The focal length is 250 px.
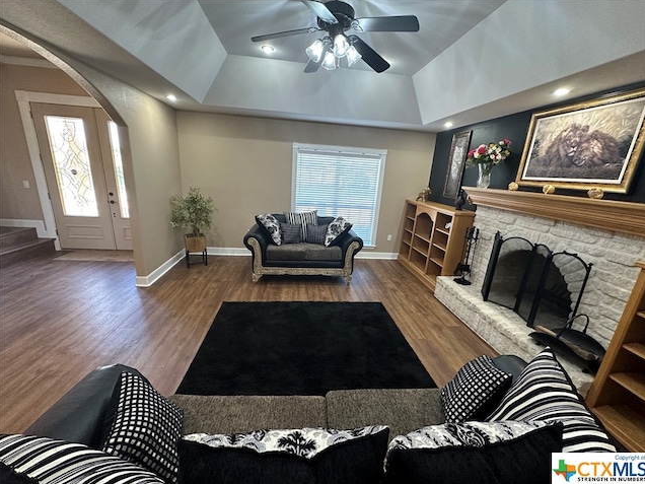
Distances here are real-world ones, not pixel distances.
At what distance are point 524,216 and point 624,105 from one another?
3.56 ft

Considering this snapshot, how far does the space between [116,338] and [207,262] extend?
6.79ft

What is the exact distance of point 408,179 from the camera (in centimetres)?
487

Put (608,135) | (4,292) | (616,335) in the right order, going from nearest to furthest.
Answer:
(616,335) < (608,135) < (4,292)

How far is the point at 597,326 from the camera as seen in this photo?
78.6 inches

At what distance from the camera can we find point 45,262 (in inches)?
152

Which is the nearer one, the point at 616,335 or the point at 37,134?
the point at 616,335

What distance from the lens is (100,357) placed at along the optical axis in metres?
2.13

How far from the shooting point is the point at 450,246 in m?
3.51

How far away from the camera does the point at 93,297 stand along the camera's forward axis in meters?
2.99

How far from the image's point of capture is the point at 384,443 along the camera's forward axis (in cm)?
72

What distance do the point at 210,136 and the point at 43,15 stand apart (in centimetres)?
275

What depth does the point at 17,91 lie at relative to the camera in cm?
380

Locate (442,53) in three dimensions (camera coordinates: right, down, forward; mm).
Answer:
(1367, -2145, 2888)

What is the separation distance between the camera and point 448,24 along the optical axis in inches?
92.6

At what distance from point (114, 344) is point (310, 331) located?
1.78 meters

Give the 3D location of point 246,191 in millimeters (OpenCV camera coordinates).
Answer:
(-1369, -920, 4612)

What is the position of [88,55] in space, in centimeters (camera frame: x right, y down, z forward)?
(-198, -158, 216)

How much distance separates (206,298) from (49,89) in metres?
4.14

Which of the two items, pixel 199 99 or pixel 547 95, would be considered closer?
pixel 547 95

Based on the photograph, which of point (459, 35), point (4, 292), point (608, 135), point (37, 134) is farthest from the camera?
point (37, 134)

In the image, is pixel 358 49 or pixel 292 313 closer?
pixel 358 49

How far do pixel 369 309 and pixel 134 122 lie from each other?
11.9 ft
